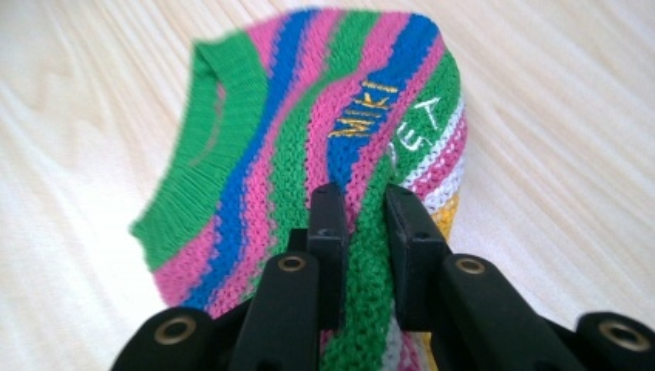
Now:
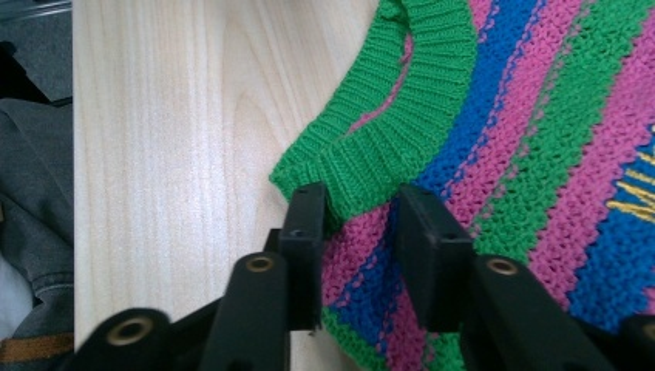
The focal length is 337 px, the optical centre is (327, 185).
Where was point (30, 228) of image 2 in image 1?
out of view
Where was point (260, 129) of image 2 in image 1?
out of view
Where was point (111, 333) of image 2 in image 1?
on the gripper
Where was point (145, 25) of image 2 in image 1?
out of view
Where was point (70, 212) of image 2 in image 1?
out of view
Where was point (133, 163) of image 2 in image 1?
out of view
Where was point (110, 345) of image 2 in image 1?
on the gripper
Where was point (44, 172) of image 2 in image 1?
out of view
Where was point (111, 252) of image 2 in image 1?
out of view
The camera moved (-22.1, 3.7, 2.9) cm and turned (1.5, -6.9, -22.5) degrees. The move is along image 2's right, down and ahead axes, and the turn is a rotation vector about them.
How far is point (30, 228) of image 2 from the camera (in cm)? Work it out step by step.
Same point in image 1: out of view, so can't triangulate
Depth by eye: about 20.6 cm
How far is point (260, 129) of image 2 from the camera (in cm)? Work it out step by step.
Same point in image 1: out of view, so can't triangulate
Depth by eye: about 13.1 cm
